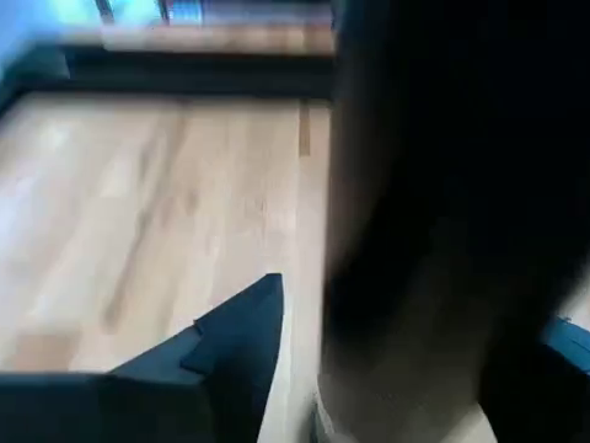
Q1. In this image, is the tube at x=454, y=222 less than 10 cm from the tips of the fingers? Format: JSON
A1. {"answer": true}

